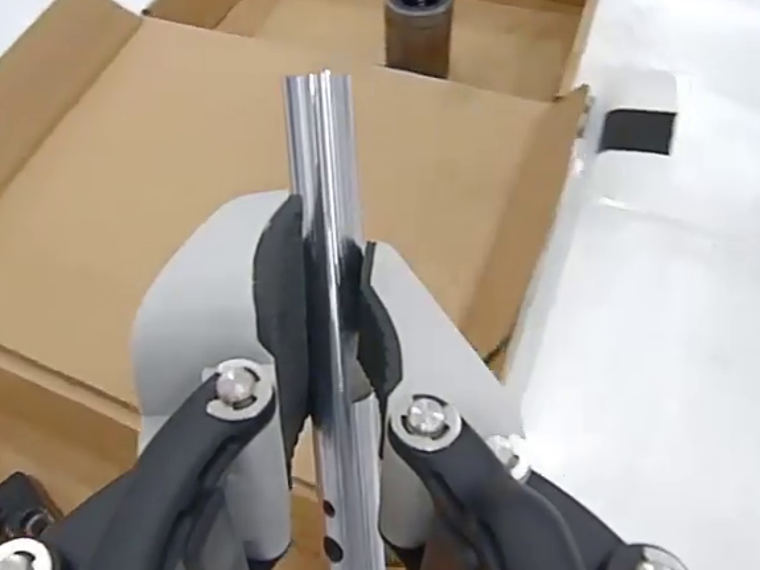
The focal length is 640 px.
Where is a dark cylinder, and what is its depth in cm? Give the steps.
Location: (419, 3)
Opposite edges: (385, 23), (451, 28)
Span in pixels = √((451 − 385)² + (28 − 23)²) = 66 px
Real span ≈ 4.8 cm
Distance from the camera = focal length × real span ÷ span in pixels = 640 × 4.8 ÷ 66 = 46.5 cm
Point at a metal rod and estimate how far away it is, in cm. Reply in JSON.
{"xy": [319, 99], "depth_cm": 12.7}
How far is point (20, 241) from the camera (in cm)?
37.3
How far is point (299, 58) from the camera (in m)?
0.434
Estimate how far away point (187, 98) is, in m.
0.424
